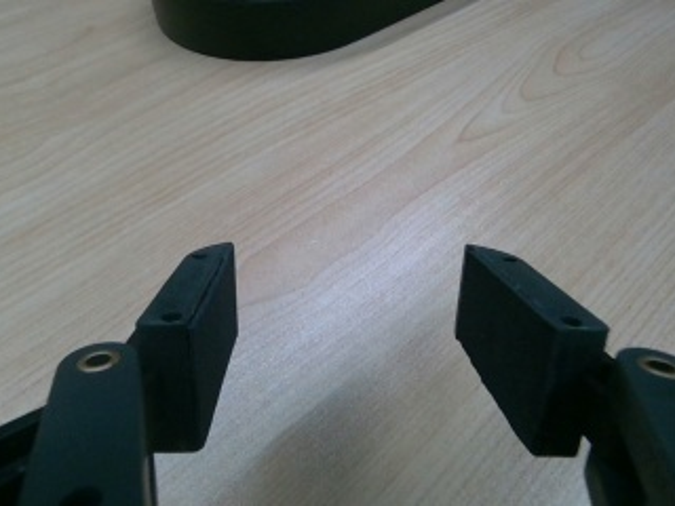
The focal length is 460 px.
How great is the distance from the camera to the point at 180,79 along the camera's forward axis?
0.230m

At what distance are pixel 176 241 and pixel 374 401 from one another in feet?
0.295

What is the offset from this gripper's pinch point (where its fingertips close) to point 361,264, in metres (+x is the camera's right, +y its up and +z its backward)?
(0.006, 0.003, -0.045)

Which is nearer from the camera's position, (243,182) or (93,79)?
(243,182)

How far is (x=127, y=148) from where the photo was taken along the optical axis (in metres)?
0.195

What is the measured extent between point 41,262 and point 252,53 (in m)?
0.150

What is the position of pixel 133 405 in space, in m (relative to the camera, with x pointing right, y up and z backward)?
(-0.026, -0.019, -0.056)

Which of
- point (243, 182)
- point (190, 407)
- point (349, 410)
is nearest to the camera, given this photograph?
point (190, 407)

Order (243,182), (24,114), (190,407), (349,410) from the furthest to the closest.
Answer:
1. (24,114)
2. (243,182)
3. (349,410)
4. (190,407)

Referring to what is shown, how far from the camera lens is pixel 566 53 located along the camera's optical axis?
0.246m

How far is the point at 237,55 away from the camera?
0.239 m

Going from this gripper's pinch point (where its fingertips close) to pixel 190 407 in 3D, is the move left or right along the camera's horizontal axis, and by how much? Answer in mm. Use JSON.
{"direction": "left", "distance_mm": 25}

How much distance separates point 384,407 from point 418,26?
8.84 inches

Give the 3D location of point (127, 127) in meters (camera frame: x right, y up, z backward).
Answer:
(-0.098, 0.058, -0.205)

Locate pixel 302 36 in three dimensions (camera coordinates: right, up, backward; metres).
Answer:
(-0.018, 0.112, -0.234)

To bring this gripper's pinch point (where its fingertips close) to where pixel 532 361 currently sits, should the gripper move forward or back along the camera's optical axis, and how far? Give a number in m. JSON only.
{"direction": "back", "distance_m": 0.036}

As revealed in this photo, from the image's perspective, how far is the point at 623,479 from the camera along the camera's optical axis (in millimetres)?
64

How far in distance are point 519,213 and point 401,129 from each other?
6.4cm

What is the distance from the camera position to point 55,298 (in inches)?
5.78

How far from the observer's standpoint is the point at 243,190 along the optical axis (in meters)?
0.180

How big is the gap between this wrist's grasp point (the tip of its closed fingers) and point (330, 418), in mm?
41

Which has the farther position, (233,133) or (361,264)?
(233,133)

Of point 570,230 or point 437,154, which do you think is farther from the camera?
point 437,154

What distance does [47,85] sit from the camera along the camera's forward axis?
0.743 feet

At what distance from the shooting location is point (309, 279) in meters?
0.154

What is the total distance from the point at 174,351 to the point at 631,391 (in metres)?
0.064

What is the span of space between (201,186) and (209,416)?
12.2cm
